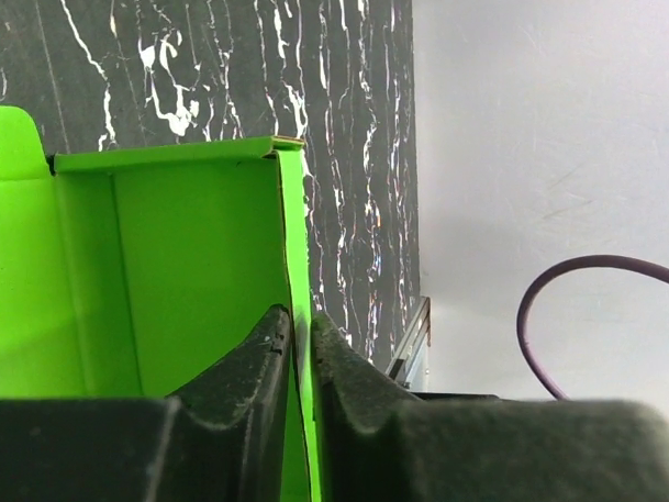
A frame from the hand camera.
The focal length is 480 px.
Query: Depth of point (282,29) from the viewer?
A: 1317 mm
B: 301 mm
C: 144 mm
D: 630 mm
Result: B: 301 mm
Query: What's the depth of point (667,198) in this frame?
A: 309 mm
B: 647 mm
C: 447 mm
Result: B: 647 mm
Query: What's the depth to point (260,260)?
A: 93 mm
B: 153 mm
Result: B: 153 mm
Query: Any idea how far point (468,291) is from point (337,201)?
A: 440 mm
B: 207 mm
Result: A: 440 mm
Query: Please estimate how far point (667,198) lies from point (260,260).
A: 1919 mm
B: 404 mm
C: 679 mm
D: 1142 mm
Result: C: 679 mm
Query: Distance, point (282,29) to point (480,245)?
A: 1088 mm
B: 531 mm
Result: B: 531 mm
